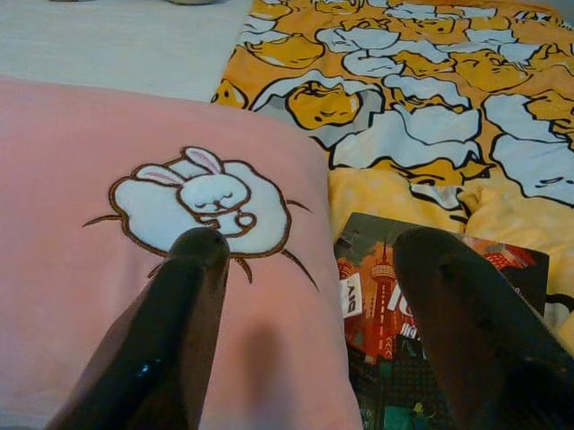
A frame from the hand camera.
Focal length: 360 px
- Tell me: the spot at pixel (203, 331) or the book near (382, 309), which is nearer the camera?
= spot at pixel (203, 331)
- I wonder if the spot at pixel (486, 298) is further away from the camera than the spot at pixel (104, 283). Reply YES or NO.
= NO
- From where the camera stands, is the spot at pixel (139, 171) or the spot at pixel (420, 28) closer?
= spot at pixel (139, 171)
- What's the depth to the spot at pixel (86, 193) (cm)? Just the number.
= 17.2
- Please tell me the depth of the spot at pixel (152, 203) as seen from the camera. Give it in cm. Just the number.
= 17.4
